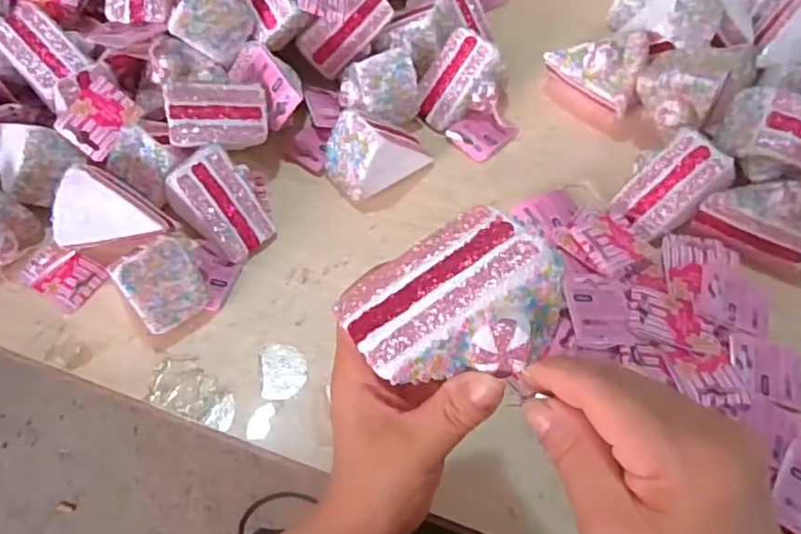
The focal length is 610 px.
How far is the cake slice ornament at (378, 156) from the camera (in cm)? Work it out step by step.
Endpoints: (339, 114), (430, 164)
Actual size ≈ 9.0 cm
Size in pixels = √((430 - 339)² + (164 - 114)²) = 104 px
Depth = focal length · actual size / size in pixels = 610 · 9.0 / 104 = 52.8 cm
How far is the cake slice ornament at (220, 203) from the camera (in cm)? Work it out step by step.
Endpoints: (183, 161), (256, 253)
Actual size ≈ 9.6 cm
Size in pixels = √((256 - 183)² + (253 - 161)²) = 117 px
Depth = focal length · actual size / size in pixels = 610 · 9.6 / 117 = 50.1 cm
